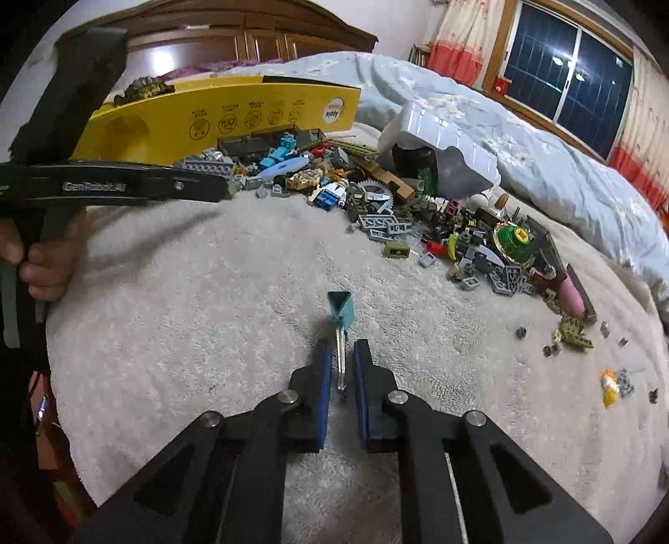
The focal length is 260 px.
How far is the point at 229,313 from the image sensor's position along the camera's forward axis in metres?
0.118

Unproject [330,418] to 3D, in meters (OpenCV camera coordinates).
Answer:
(-0.004, 0.056, 0.092)

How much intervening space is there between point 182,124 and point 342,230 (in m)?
0.219

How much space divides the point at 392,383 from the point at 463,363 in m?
0.055

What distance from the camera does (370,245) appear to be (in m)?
0.174

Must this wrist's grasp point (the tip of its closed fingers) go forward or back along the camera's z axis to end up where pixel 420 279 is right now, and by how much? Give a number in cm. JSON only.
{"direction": "forward", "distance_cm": 3.0}

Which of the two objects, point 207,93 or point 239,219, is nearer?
point 239,219

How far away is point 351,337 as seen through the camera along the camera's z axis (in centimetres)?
12.1

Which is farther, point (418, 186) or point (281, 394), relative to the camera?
point (418, 186)

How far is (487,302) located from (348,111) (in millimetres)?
447

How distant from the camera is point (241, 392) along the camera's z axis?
93 mm

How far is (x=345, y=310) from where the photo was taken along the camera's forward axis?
11.4 centimetres

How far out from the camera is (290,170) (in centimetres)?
21.1

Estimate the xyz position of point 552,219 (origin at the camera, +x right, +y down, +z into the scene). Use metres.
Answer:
(0.408, -0.115, 0.357)

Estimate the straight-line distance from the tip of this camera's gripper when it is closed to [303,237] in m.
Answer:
0.079

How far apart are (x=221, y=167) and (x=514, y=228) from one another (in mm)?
282

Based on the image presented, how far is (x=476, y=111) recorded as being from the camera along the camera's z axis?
455 mm

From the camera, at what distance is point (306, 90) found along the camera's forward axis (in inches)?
12.13

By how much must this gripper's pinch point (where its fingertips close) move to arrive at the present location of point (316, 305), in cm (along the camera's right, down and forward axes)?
(-1.3, -2.3, 0.2)

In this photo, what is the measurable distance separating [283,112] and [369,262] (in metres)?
0.294

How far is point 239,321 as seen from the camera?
11.6 centimetres

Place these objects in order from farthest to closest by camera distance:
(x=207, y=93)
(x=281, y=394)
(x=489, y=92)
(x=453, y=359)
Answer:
(x=489, y=92)
(x=207, y=93)
(x=453, y=359)
(x=281, y=394)

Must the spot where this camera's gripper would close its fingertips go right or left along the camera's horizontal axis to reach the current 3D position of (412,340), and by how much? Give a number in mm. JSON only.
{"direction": "right", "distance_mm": 36}

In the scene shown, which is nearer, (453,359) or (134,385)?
(134,385)

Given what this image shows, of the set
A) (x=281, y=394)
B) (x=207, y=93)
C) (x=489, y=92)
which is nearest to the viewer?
(x=281, y=394)

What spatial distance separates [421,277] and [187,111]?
0.926 ft

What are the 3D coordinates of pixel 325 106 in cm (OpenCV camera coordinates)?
(-2.6, -29.7, 36.7)
